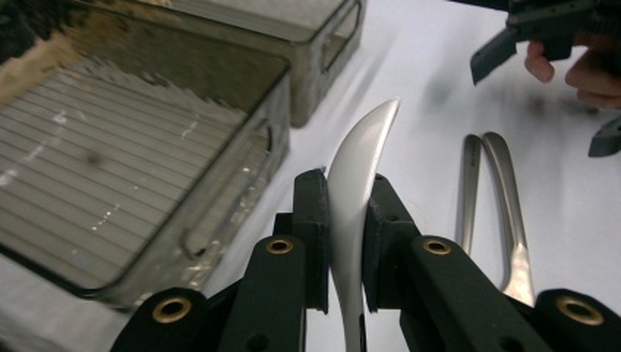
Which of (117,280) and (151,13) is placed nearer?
(117,280)

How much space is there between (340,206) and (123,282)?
0.084m

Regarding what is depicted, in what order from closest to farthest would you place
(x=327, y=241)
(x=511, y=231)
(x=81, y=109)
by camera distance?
(x=327, y=241) < (x=511, y=231) < (x=81, y=109)

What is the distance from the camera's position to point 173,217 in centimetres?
12.7

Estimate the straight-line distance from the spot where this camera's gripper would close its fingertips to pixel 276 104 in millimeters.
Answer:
95

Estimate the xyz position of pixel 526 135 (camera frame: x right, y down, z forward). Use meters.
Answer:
(0.183, -0.035, 0.268)

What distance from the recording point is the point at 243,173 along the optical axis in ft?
0.605

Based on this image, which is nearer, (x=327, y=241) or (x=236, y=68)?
(x=327, y=241)

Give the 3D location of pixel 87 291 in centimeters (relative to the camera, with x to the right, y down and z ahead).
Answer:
(-7.6, 3.9, 10.7)

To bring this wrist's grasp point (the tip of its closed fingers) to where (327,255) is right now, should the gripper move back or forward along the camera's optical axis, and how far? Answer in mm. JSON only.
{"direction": "back", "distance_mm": 33}

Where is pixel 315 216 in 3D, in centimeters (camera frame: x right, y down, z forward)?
(0.1, 1.0, 8.1)

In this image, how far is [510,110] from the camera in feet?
0.939

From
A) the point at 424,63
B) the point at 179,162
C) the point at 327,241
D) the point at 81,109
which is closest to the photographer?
the point at 327,241

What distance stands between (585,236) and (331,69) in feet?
0.725

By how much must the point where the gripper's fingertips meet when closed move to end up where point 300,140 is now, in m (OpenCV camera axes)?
(-0.017, -0.037, 0.144)

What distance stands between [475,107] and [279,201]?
199mm

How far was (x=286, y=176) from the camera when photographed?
23.5cm

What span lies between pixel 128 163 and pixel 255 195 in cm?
10.5

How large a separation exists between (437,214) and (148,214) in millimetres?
197

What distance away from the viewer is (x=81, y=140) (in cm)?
24.7

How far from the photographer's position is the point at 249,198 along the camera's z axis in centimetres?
20.3

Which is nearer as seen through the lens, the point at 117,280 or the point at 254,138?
the point at 117,280

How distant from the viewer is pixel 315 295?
0.266ft

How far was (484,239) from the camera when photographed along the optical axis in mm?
211

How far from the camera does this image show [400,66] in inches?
12.56

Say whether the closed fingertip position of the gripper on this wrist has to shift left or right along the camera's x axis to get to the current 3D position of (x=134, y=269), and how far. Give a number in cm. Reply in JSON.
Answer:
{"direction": "left", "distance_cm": 7.4}

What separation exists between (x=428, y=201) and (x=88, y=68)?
12.56 inches
